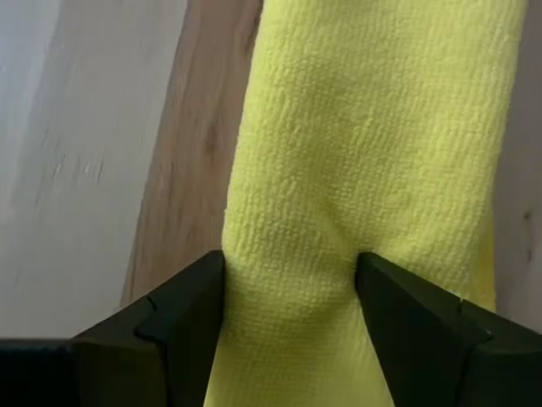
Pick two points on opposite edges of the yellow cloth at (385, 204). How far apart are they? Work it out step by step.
Physical size ≈ 7.0 cm
Edge pixels: (230, 188), (489, 216)
Apparent size = √((489 − 230)² + (216 − 188)²) = 261 px
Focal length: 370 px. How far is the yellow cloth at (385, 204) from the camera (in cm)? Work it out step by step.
Depth = focal length × physical size ÷ apparent size = 370 × 7.0 ÷ 261 = 9.9 cm
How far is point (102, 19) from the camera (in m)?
0.11
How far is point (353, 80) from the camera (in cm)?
10.2
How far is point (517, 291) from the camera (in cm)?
10.2
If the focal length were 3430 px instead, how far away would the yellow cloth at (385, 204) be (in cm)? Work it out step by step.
Depth = focal length × physical size ÷ apparent size = 3430 × 7.0 ÷ 261 = 92.0 cm
